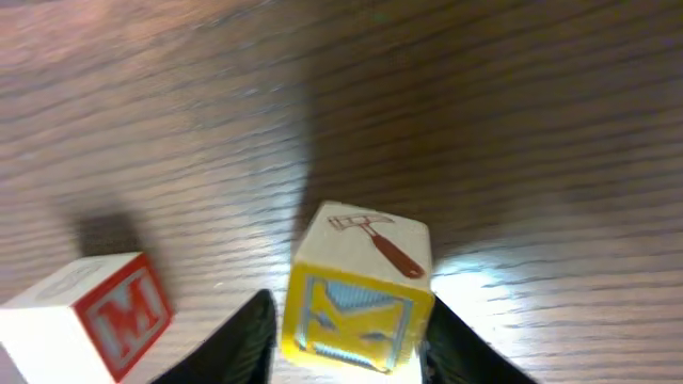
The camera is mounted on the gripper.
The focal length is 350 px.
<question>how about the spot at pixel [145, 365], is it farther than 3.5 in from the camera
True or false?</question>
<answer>True</answer>
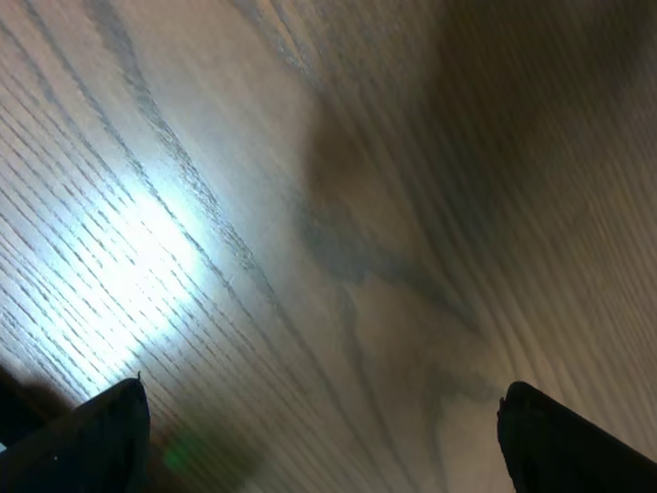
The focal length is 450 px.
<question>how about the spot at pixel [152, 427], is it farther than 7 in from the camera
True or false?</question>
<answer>True</answer>
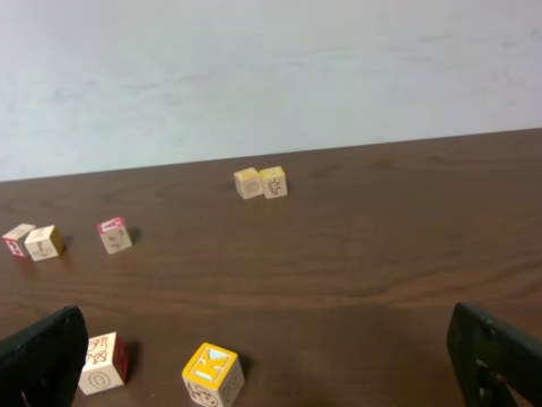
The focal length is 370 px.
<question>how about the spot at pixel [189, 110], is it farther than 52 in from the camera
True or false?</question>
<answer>False</answer>
